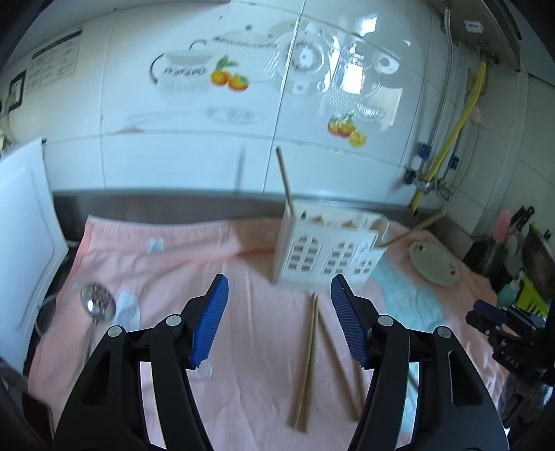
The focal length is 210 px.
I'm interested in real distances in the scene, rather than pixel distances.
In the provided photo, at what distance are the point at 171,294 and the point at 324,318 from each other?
0.832 feet

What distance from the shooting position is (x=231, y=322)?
0.29m

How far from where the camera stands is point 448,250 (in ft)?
1.86

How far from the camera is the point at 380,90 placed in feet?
1.14

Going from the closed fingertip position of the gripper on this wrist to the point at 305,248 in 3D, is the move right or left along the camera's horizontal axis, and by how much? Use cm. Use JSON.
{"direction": "right", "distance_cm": 4.0}

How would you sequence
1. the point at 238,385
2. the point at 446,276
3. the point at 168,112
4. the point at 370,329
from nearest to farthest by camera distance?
the point at 370,329
the point at 238,385
the point at 168,112
the point at 446,276

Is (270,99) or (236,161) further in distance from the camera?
(236,161)

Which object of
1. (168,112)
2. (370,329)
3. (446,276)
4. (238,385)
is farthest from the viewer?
(446,276)

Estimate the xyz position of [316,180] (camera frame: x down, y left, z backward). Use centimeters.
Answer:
(-9.1, -7.6, -43.5)

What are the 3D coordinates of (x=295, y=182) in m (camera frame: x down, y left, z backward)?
(-0.084, -0.032, -0.426)

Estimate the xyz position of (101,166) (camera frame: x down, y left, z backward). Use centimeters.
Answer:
(-11.0, 33.8, -28.8)

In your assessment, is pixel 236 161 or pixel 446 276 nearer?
pixel 236 161

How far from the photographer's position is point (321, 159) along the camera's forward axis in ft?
1.34

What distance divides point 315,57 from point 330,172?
0.784 ft

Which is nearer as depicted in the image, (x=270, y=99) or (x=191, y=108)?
(x=191, y=108)

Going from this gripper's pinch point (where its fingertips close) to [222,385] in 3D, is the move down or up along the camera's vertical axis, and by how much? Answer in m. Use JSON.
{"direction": "down", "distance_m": 0.166}

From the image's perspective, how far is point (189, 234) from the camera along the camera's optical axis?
0.38m

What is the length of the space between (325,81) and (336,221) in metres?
0.26

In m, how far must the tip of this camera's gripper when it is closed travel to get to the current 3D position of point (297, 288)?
0.26

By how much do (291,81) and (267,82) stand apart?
41mm

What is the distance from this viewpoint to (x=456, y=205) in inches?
22.01

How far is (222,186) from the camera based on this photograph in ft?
1.28

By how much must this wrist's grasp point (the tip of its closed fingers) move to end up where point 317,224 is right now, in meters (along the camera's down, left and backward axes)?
(-0.035, -0.055, -0.171)

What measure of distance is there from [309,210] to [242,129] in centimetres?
18.2

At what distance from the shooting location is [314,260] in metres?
0.34

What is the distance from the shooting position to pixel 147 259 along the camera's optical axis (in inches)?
13.33

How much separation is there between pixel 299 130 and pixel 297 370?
0.39 m
